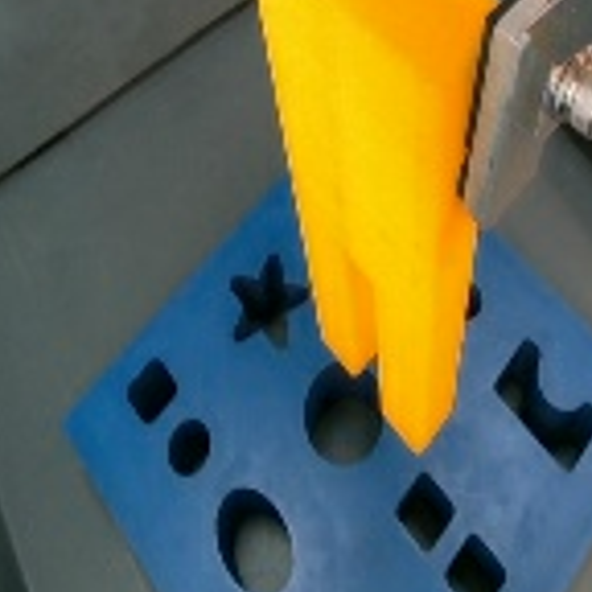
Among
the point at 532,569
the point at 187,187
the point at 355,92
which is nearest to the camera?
the point at 355,92

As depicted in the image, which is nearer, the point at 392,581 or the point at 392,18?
the point at 392,18

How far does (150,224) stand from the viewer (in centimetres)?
45.6

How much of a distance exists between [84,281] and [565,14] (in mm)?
394

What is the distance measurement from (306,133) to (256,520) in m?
0.255

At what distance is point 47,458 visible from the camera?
0.410 metres

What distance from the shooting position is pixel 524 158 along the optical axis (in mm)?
123

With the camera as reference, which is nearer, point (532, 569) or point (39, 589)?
point (532, 569)

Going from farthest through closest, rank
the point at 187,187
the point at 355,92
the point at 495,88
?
the point at 187,187, the point at 355,92, the point at 495,88

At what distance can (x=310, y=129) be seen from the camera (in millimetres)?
157

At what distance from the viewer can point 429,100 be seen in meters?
0.111

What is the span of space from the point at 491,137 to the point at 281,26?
0.053m

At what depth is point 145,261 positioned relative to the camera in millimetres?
446

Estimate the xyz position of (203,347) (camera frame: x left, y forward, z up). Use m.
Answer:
(0.050, 0.366, -0.021)

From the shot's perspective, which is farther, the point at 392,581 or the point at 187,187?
the point at 187,187

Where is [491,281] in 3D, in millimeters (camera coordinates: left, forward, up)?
(-111, 359, 6)

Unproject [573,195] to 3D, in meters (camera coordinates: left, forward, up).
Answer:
(-0.192, 0.427, 0.052)

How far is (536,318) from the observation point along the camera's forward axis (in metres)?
0.349

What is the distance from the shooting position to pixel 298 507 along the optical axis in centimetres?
33.2

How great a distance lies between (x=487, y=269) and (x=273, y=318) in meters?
0.136

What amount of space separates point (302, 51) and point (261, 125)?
340 millimetres

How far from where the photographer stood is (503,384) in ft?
1.241

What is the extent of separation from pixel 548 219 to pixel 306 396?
19.7 cm
